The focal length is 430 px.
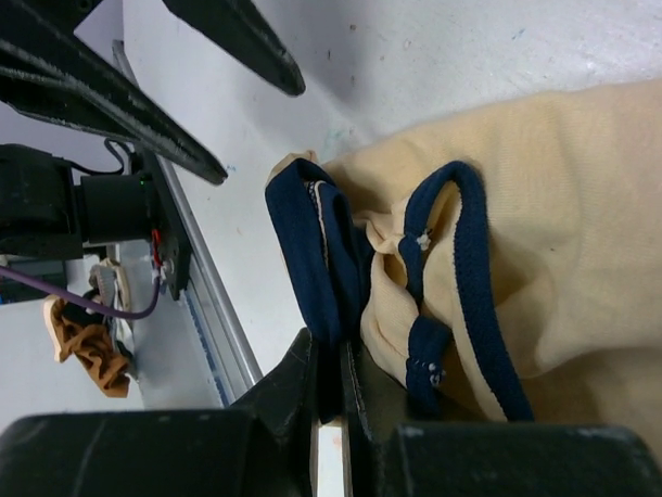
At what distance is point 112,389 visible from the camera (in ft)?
2.355

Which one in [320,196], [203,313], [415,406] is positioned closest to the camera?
[415,406]

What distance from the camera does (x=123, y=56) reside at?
0.551m

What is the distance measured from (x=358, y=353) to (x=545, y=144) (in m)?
0.066

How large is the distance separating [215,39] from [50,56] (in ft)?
0.157

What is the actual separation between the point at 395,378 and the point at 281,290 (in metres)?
0.122

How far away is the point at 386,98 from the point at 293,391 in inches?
3.55

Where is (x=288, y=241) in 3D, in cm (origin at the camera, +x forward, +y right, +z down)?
(12.8, -1.3, -0.2)

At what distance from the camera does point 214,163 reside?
116 mm

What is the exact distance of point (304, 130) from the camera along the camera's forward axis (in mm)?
174

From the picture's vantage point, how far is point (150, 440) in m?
0.033

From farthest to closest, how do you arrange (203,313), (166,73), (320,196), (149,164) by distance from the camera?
(149,164), (166,73), (203,313), (320,196)

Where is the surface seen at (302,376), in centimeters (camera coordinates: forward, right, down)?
(9.4, -0.6, 2.8)

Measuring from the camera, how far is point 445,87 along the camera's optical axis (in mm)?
110

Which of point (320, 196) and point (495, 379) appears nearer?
point (495, 379)

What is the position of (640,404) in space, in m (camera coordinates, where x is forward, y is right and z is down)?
(0.078, 0.058, 0.029)

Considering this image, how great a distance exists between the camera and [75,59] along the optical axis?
9.6 centimetres

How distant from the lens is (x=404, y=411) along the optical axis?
0.075m

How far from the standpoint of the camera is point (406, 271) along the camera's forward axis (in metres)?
0.110

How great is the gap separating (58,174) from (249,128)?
222 millimetres

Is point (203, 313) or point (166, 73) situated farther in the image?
point (166, 73)

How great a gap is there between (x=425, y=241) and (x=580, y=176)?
3.8cm

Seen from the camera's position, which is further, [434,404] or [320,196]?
[320,196]
